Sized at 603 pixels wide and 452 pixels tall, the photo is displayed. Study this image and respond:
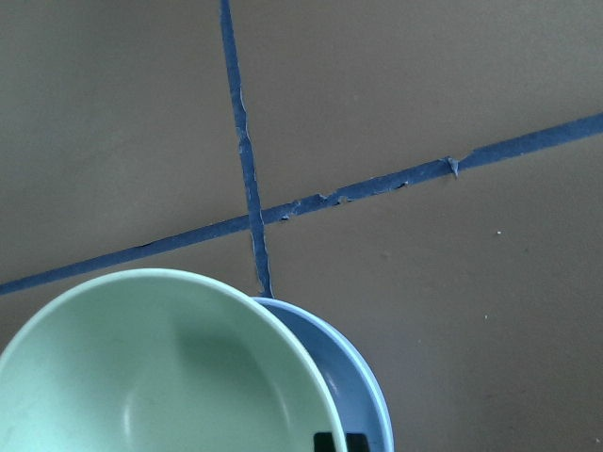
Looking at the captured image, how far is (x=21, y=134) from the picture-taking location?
0.41m

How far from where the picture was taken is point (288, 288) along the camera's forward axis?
0.908ft

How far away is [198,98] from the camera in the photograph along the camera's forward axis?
32.9 cm

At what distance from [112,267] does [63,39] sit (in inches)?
9.12

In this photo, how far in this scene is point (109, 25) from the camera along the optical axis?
38.3 cm

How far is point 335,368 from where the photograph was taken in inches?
9.95

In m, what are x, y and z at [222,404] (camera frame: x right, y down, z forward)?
(-0.035, 0.079, 0.192)

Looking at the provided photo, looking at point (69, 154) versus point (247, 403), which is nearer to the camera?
point (247, 403)

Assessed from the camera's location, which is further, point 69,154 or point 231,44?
point 69,154

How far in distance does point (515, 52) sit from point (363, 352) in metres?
0.19

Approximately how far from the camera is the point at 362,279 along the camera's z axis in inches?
10.16

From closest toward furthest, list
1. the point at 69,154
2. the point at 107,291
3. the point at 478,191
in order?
1. the point at 107,291
2. the point at 478,191
3. the point at 69,154

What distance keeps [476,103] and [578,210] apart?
78mm

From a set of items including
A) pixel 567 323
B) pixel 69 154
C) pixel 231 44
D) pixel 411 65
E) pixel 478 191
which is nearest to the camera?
pixel 567 323

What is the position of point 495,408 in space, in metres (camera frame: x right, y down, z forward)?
(0.098, 0.093, 0.221)

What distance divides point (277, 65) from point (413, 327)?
196 mm

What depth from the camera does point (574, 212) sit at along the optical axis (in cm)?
21.8

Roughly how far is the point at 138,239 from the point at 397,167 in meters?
0.20

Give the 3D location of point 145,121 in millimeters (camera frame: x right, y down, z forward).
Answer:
(-126, -83, 349)

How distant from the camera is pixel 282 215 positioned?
28.6 cm

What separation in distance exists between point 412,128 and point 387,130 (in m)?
0.01

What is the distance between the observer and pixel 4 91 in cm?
43.7

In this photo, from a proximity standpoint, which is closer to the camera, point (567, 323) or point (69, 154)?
point (567, 323)
